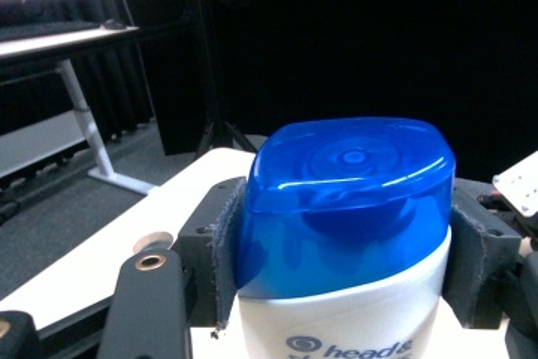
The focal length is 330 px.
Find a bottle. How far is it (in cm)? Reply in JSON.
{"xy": [344, 241], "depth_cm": 7.0}
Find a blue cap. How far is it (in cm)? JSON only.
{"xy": [350, 187], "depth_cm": 6.8}
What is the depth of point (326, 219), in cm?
6.9
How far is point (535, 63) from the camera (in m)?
1.001
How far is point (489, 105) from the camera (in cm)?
111.5
